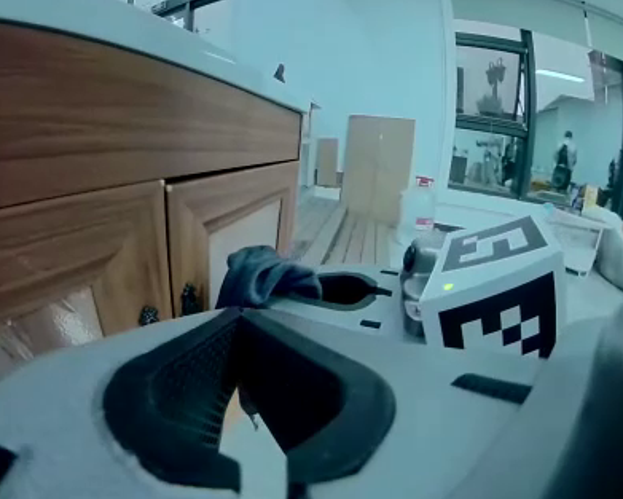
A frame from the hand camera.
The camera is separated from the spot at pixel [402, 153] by 2.14 m.
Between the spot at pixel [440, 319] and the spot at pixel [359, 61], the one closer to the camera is the spot at pixel [440, 319].
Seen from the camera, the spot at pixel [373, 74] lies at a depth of 1.91 m.
